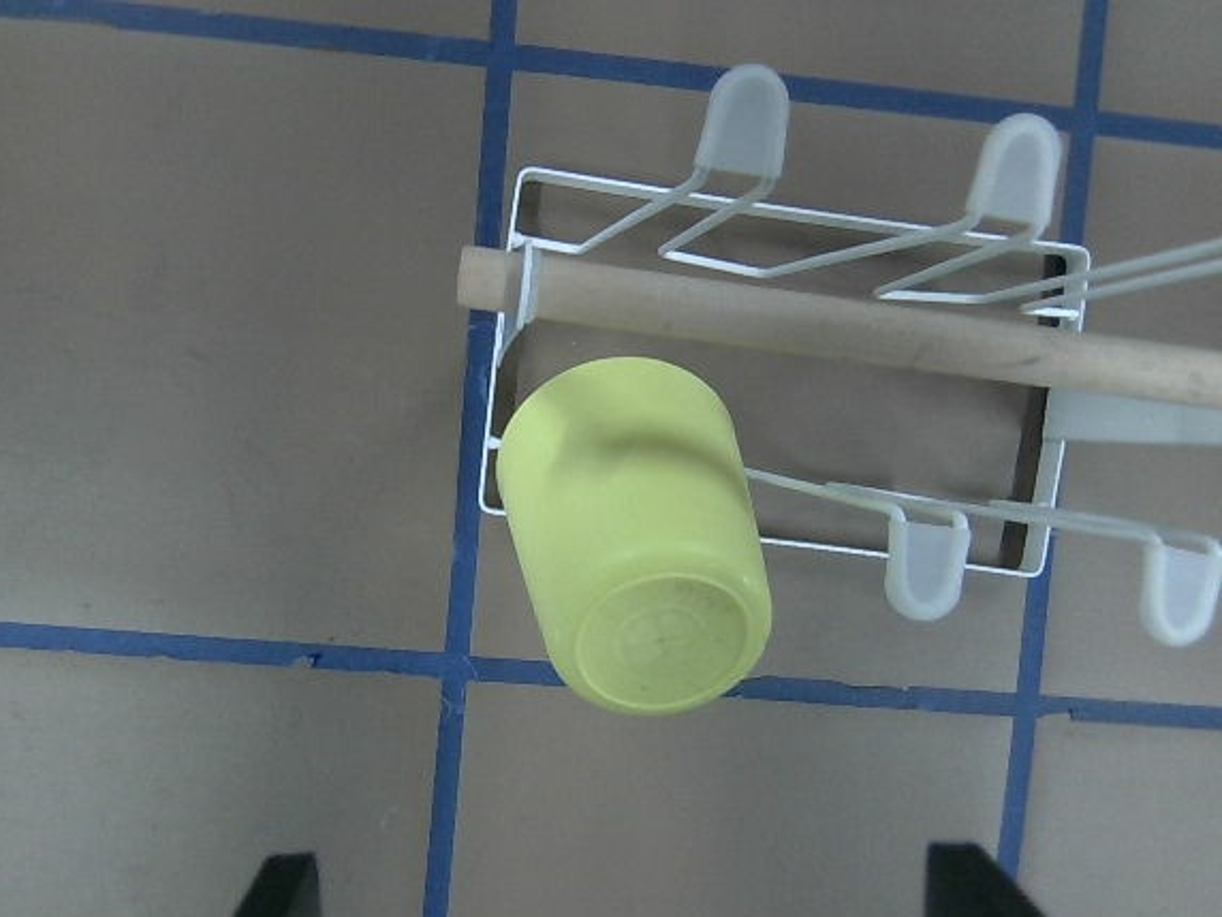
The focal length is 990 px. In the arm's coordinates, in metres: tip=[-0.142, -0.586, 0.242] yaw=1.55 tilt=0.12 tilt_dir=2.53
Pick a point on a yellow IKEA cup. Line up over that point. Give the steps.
Yellow IKEA cup: pixel (627, 496)
Spot straight below the gripper: (537, 648)
Offset right in the picture ≈ 0.017 m
Offset up in the picture ≈ 0.060 m
Picture right, in the arm's axes = (cos(yaw), sin(yaw)) = (cos(1.55), sin(1.55)) = (0.021, 1.000)
Picture up, in the arm's axes = (-sin(yaw), cos(yaw)) = (-1.000, 0.021)
Move = offset right · picture right + offset up · picture up = 0.017 · (0.021, 1.000) + 0.060 · (-1.000, 0.021) = (-0.060, 0.018) m
Target = tip + move = (-0.142, -0.586) + (-0.060, 0.018) = (-0.202, -0.568) m
Length of the move = √((-0.060)² + 0.018²) = 0.063 m
Lined up already (within 0.02 m)? 0.063 ≥ 0.02, so no
